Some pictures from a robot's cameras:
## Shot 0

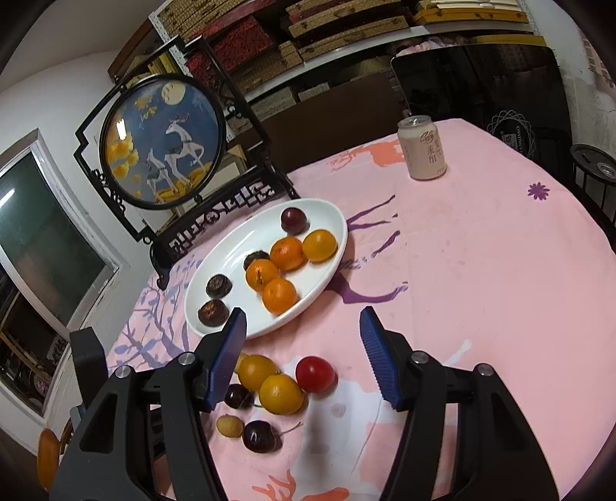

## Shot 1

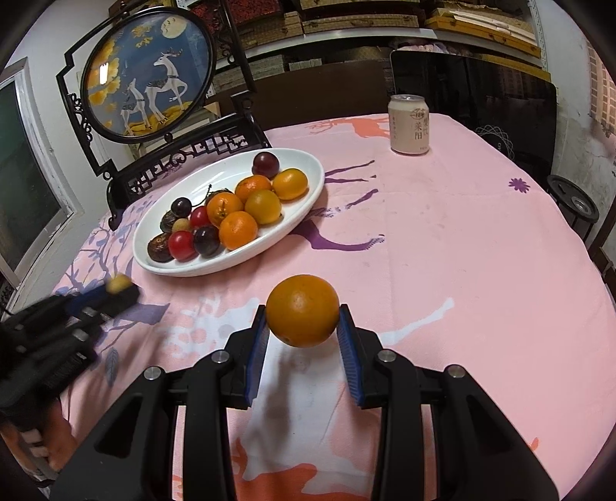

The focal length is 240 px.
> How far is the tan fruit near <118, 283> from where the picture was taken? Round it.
About 5 inches.
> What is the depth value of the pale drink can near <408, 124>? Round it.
The pale drink can near <408, 124> sits about 11 inches away.
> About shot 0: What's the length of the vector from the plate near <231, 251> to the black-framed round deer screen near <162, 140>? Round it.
The distance is about 11 inches.
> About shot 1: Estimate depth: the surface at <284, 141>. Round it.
Roughly 18 inches from the viewpoint.
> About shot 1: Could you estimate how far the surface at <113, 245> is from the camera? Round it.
Roughly 13 inches from the viewpoint.
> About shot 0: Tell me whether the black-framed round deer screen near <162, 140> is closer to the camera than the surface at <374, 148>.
yes
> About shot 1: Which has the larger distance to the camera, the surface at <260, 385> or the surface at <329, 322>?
The surface at <260, 385> lies farther out.
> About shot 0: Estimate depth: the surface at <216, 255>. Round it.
Roughly 16 inches.
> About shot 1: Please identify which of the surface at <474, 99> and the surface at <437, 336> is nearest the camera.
The surface at <437, 336> is closer.
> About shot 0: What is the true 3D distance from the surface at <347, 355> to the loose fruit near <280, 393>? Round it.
Straight line: 3 inches.
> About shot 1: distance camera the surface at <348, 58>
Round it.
The camera is 33 inches from the surface at <348, 58>.
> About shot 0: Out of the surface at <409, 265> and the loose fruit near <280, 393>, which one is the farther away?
The surface at <409, 265> is farther.
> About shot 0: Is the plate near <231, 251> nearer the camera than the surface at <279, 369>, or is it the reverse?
The surface at <279, 369> sits closer.
